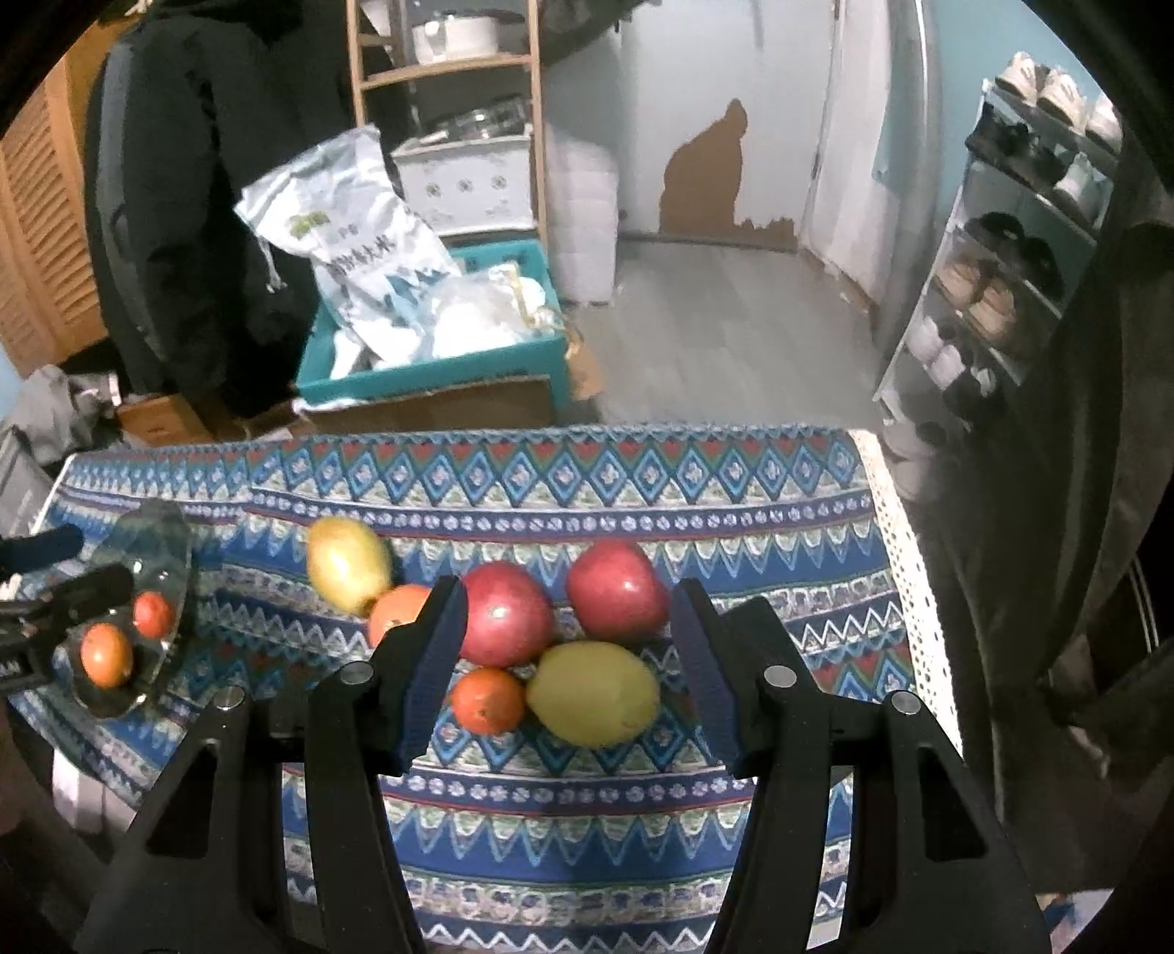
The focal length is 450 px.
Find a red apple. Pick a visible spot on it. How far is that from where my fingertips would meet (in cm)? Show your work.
Where the fingertips would meet: pixel (571, 599), depth ≈ 12.9 cm
Red apple: pixel (617, 594), depth ≈ 26.8 cm
Forward = object depth - fingertip depth = 26.8 - 12.9 = 13.9 cm
Right of the fingertips ≈ 2.9 cm
Down from the fingertips ≈ 3.6 cm
Distance = √(forward² + right² + down²) = √(13.9² + 2.9² + 3.6²) = 14.6 cm
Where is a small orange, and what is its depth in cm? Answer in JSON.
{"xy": [486, 697], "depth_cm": 24.8}
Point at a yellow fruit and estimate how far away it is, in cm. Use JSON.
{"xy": [593, 693], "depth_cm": 23.6}
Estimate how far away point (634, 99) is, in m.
1.053
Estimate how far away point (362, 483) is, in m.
0.374
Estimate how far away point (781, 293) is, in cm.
126.5
